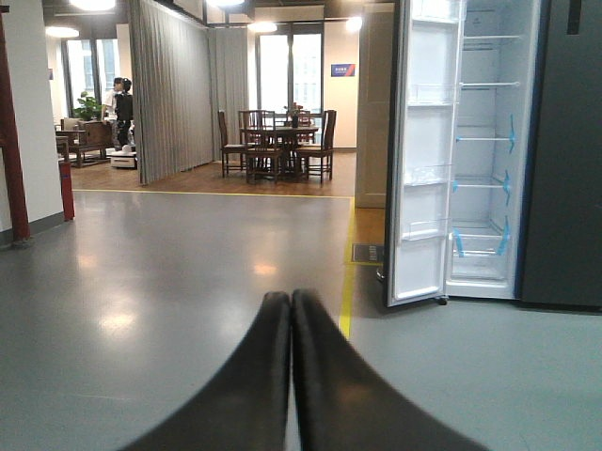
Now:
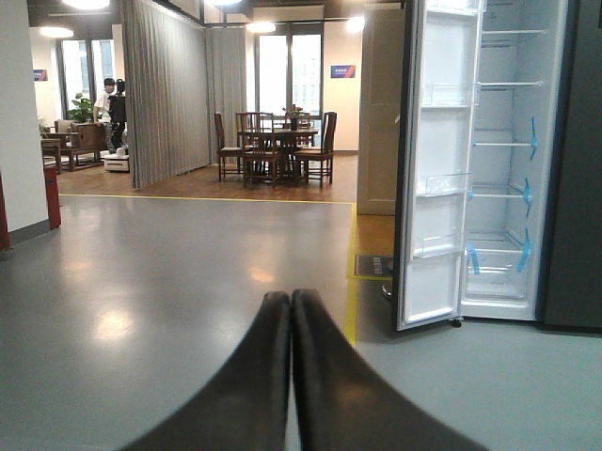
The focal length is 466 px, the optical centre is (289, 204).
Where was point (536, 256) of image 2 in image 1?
[514, 240]
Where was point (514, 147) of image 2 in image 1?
[497, 141]
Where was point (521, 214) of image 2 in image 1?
[502, 203]
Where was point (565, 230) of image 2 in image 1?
[539, 216]
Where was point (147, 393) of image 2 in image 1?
[164, 358]
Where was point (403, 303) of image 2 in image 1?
[393, 281]
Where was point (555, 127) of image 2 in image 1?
[530, 123]
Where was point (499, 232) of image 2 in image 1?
[484, 220]
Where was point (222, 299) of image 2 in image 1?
[228, 282]
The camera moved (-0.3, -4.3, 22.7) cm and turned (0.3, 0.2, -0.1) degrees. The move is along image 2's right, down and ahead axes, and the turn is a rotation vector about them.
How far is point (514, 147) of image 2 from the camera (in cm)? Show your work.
Same point in image 1: (497, 141)
Lens distortion: small
With the camera's turn undone = (497, 141) rotated by (-0.3, -0.2, 0.1) degrees = (495, 144)
Shift in x = 495 - 514 = -19 px
Pixels from centre = 495 - 289 = 206 px
Depth = (focal length · move right - pixels from centre · move ahead) / shift = (466 · (-0.3) - 206 · 22.7) / (-19) = (-139.8 - 4676.2) / (-19) = -4816 / (-19) = 253.5 cm
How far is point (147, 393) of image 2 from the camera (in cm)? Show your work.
Same point in image 1: (164, 358)
Lens distortion: small
With the camera's turn undone = (164, 358) rotated by (-0.3, -0.2, 0.1) degrees = (162, 361)
Shift in y = 361 - 393 = -32 px
Pixels from centre = 361 - 204 = 157 px
Depth = (focal length · move down - pixels from centre · move ahead) / shift = (466 · (-4.3) - 157 · 22.7) / (-32) = (-2003.8 - 3563.9) / (-32) = -5567.7 / (-32) = 174.0 cm
